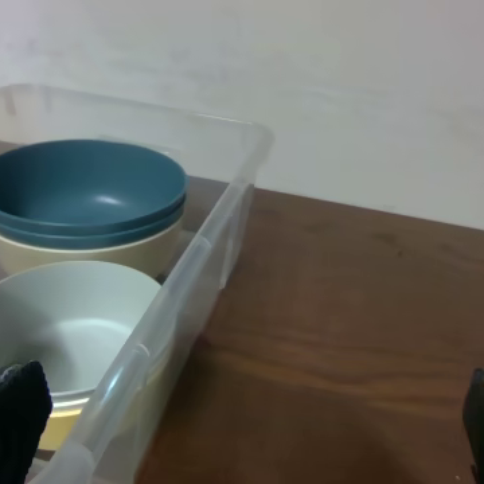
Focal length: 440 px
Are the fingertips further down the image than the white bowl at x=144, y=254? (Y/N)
Y

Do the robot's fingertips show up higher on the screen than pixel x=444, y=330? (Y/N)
N

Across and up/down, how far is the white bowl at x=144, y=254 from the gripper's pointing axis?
left: 8.1 centimetres, then down: 7.4 centimetres

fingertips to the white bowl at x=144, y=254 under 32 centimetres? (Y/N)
Y

